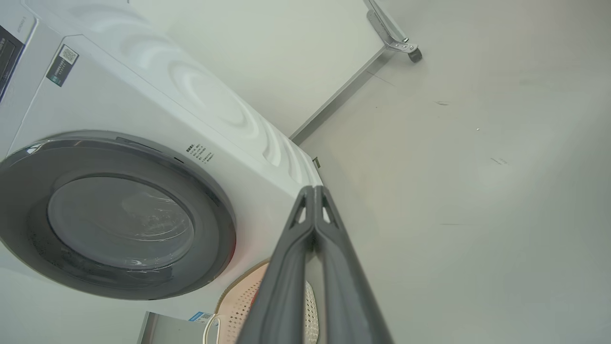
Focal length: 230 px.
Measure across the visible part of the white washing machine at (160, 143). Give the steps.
True span ≈ 71.4 cm
Edges: (160, 34), (160, 313)
Span in the image = 313 - 34 = 279 px
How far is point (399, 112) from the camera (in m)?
0.689
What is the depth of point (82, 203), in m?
0.427
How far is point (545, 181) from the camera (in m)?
0.343
